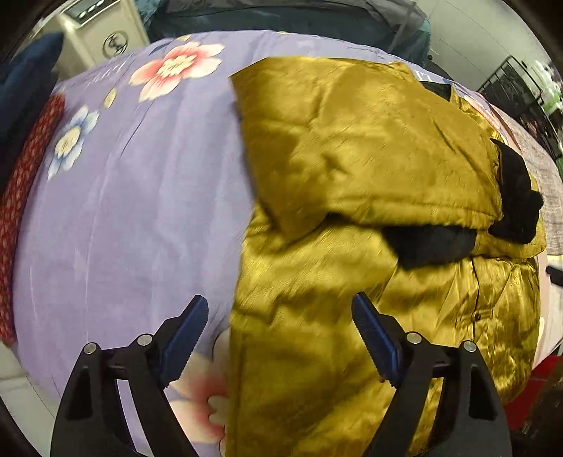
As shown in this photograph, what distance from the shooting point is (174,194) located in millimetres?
188

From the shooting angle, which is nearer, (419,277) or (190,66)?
(419,277)

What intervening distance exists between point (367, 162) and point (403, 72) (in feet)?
0.843

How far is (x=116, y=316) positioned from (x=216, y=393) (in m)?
0.120

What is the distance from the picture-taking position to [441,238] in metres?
0.152

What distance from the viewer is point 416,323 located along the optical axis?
6.19 inches

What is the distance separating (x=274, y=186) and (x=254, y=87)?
9.8 centimetres

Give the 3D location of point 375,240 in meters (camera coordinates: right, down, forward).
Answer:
(0.078, 0.003, 0.165)

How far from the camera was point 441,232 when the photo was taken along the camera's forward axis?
5.96 inches

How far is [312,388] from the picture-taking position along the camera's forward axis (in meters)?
0.135

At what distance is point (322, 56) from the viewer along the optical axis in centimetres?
25.7

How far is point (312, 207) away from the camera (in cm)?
14.3

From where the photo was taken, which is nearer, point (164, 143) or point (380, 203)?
point (380, 203)

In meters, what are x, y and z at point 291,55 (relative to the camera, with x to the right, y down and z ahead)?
(0.017, -0.284, 0.252)

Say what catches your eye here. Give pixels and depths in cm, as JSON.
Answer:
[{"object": "lilac floral sheet", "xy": [141, 197], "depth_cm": 18.5}]

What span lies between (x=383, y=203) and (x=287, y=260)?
83 millimetres

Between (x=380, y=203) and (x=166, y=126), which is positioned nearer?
(x=380, y=203)

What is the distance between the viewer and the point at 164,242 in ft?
0.581
